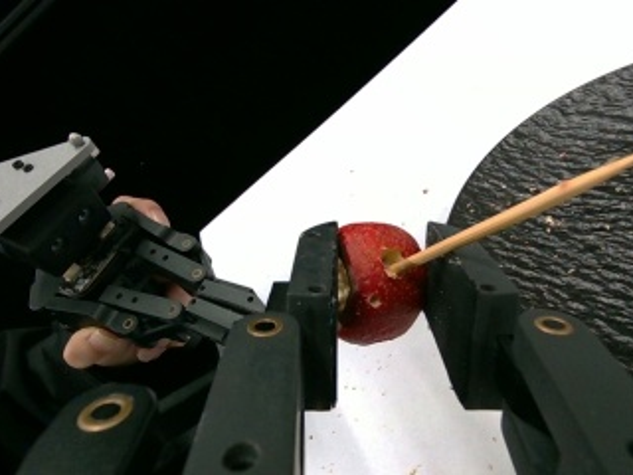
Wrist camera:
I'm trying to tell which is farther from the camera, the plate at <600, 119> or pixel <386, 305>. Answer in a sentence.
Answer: It's the plate at <600, 119>.
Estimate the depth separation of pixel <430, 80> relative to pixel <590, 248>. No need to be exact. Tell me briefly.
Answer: Around 0.24 m deeper.
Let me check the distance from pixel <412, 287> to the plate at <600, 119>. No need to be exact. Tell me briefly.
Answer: About 0.21 m apart.
